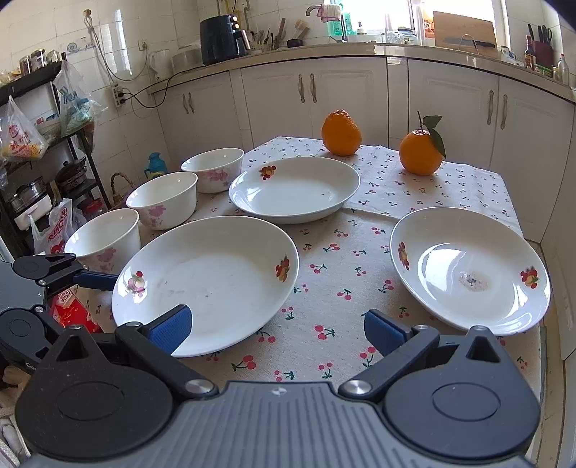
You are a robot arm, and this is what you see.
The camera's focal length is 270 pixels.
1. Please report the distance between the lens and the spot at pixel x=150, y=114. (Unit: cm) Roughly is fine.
About 163 centimetres.
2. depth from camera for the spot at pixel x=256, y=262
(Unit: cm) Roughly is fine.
About 28 centimetres.
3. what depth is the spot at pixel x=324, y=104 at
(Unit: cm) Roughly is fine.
About 109 centimetres.
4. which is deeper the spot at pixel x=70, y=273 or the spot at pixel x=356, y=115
The spot at pixel x=356, y=115.
